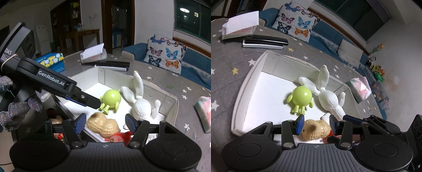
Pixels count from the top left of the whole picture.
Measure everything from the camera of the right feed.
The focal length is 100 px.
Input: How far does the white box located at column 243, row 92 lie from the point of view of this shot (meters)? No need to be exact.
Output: 0.12 m
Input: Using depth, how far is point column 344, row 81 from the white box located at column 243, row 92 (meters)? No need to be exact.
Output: 0.46 m
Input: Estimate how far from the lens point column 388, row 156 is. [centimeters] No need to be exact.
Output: 4 cm
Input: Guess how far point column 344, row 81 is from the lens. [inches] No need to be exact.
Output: 20 in
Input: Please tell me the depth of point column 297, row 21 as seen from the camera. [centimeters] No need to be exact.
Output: 115 cm
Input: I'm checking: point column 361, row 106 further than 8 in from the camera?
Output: Yep
